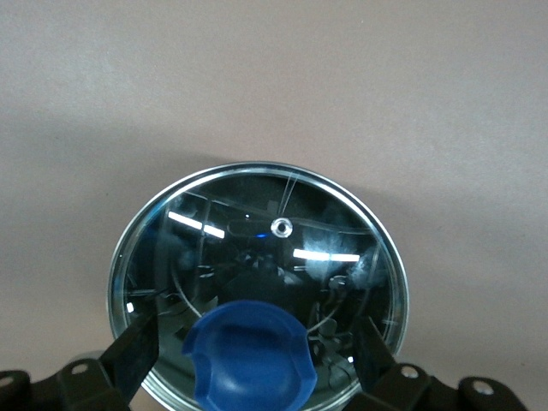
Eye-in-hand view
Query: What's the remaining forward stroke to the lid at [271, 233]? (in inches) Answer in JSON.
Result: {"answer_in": 2.7}
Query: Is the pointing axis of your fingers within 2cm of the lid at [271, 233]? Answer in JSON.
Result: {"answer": false}
